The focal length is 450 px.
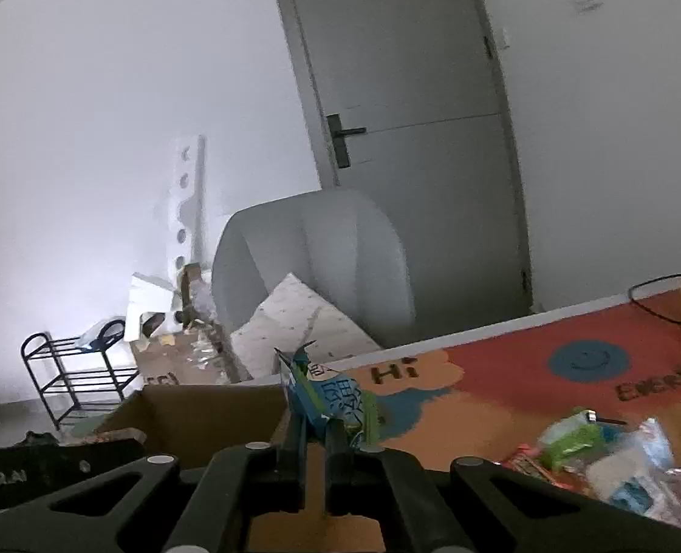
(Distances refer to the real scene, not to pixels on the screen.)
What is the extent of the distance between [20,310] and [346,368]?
2269 millimetres

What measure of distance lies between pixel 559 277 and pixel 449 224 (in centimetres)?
54.1

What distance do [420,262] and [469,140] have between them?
59.6 cm

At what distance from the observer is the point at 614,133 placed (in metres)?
1.105

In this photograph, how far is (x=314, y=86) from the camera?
1.808 metres

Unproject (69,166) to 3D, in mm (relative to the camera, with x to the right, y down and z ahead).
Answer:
(-1268, -550, 1835)

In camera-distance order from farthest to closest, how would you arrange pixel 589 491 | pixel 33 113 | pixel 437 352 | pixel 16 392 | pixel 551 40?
pixel 16 392 → pixel 33 113 → pixel 551 40 → pixel 437 352 → pixel 589 491

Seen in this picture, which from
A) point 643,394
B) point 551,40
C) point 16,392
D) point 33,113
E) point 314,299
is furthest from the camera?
point 16,392

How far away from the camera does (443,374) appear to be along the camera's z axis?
1.570ft

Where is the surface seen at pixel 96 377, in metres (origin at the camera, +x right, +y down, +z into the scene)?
(-1.271, 0.508, 2.081)

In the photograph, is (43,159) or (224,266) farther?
(43,159)

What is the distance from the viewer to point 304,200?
1173 millimetres

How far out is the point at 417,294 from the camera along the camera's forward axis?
6.786ft

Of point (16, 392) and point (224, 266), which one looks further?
point (16, 392)

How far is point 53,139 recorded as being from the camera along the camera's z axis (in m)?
1.798

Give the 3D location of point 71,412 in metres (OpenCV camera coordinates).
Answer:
(-1.461, 0.713, 2.074)

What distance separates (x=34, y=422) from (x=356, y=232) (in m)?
2.148

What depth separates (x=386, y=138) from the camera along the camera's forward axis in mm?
1878

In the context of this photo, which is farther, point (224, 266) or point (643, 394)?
point (224, 266)

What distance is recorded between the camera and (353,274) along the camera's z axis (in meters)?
1.110

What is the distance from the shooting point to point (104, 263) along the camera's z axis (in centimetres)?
195.6

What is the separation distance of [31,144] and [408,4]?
187.8 cm

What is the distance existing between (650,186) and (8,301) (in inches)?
111.66
